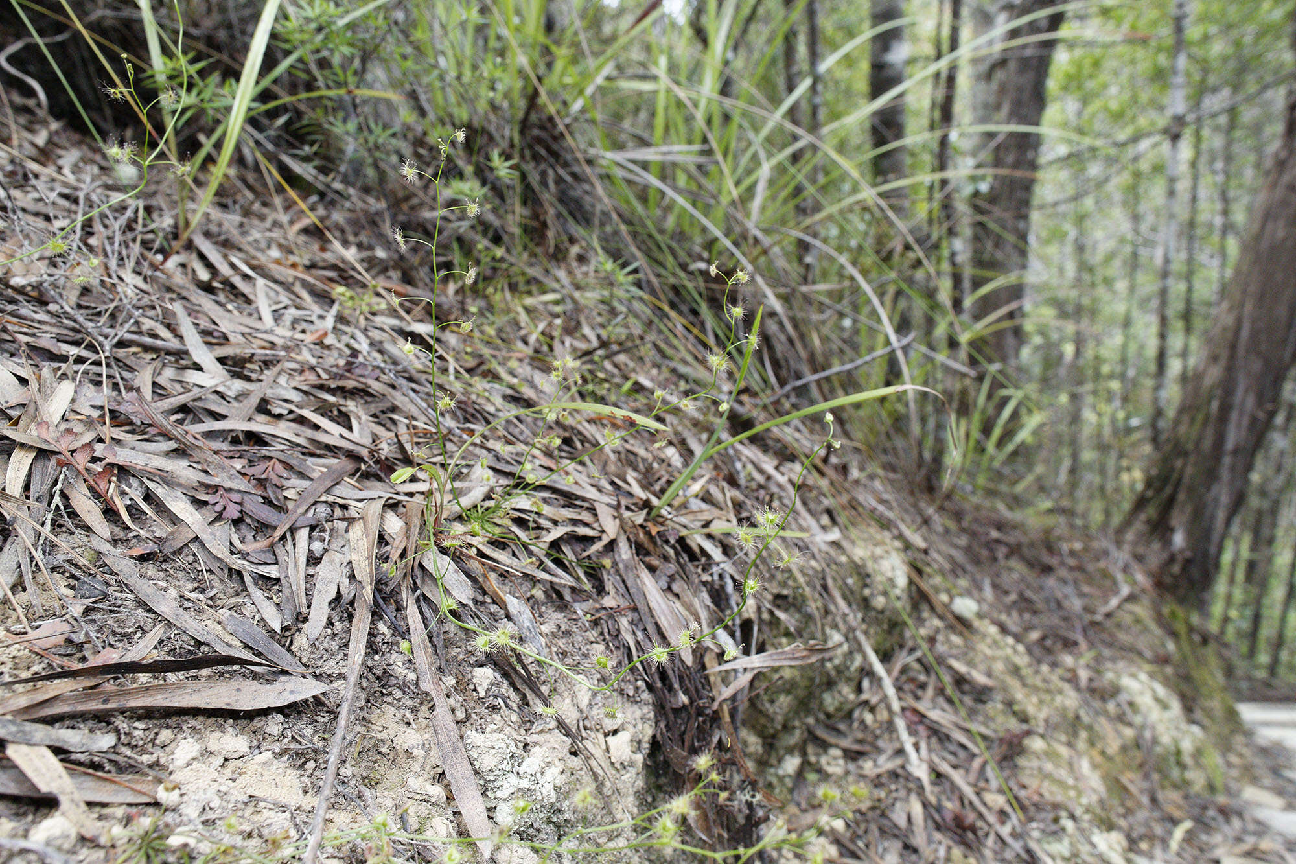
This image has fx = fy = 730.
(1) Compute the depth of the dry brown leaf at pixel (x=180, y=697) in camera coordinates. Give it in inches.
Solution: 15.7 inches
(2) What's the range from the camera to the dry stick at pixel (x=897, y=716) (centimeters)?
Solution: 62.4 centimeters
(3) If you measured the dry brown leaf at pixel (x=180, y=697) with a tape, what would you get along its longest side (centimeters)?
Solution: 17.4 centimeters
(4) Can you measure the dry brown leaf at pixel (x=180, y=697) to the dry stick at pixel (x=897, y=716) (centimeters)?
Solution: 52.7 centimeters
